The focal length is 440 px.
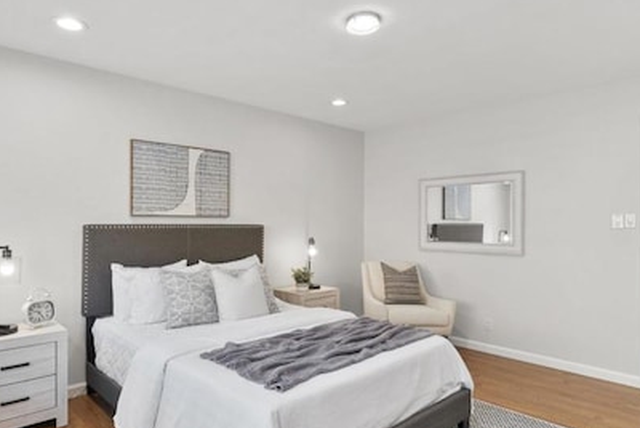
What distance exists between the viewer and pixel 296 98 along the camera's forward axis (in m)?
4.29

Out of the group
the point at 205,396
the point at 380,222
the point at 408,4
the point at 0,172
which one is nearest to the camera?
the point at 205,396

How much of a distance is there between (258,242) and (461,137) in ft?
8.10

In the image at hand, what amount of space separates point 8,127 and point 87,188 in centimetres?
65

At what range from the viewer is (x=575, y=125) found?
13.3ft

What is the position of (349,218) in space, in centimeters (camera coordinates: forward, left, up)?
(560, -37, -7)

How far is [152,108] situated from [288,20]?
66.3 inches

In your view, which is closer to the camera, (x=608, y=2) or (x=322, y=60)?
(x=608, y=2)

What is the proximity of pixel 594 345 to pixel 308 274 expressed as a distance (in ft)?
8.84

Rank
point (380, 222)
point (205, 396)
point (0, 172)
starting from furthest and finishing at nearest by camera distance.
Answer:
point (380, 222) → point (0, 172) → point (205, 396)

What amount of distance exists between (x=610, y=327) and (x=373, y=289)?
2171 mm

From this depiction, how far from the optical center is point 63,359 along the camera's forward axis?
9.12 ft

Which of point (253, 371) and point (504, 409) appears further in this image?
point (504, 409)

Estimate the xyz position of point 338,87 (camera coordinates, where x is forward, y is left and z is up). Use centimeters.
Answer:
(396, -15, 112)

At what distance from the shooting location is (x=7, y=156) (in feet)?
9.80

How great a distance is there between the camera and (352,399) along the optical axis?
81.9 inches

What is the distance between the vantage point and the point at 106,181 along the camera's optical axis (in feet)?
11.4

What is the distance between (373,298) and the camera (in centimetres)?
477

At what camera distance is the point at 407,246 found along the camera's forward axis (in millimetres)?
5315

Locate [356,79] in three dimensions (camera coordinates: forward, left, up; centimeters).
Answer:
(376, -30, 113)

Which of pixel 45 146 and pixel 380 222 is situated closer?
pixel 45 146

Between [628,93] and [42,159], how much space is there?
184 inches

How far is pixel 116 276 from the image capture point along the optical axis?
329 centimetres
